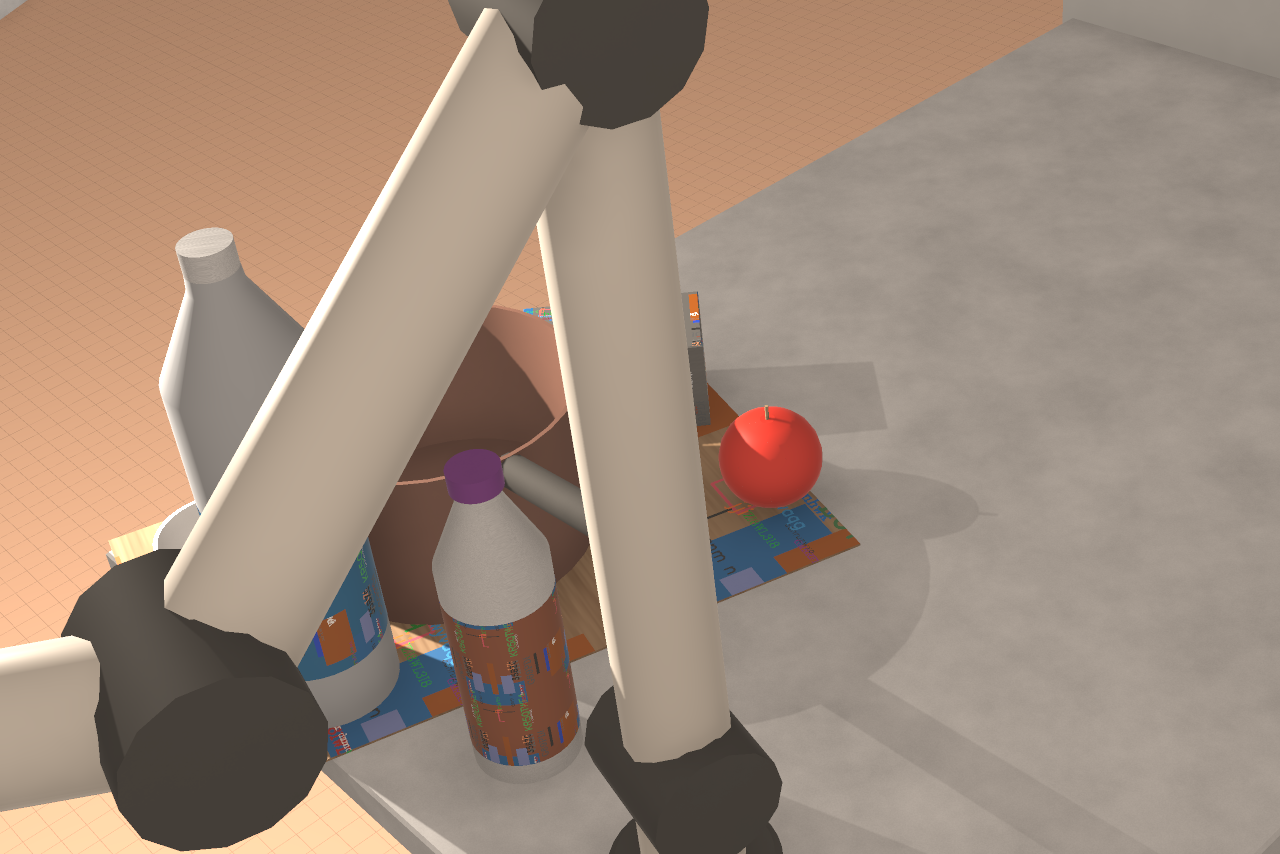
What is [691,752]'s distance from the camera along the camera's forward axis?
2.785 ft

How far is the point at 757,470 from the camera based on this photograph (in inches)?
45.92

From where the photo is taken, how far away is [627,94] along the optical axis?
2.104 ft

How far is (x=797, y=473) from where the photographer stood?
116.9 centimetres

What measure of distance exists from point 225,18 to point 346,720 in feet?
10.552

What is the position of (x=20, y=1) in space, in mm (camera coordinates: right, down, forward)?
(-1439, -988, 4216)

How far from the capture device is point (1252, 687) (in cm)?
103.2

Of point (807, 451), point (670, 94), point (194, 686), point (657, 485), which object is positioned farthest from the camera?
point (807, 451)

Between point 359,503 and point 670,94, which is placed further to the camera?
point 670,94

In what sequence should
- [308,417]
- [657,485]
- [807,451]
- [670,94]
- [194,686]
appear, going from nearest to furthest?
[194,686]
[308,417]
[670,94]
[657,485]
[807,451]

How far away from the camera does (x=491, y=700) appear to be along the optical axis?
99.4cm

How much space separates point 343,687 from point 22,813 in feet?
4.035

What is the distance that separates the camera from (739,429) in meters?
1.180

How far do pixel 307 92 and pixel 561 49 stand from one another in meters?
3.155

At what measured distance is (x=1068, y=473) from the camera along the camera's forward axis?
3.949ft

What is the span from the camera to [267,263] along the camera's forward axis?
3.116 meters

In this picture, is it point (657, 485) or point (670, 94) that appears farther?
point (657, 485)

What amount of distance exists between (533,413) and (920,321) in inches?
12.27

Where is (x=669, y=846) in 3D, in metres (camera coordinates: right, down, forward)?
(0.014, 0.198, 0.857)

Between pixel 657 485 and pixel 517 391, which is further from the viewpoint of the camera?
pixel 517 391

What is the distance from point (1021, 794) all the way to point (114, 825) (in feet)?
4.596

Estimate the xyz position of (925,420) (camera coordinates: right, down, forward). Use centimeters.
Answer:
(19.9, -0.5, 126.7)

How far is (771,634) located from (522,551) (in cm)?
22.1
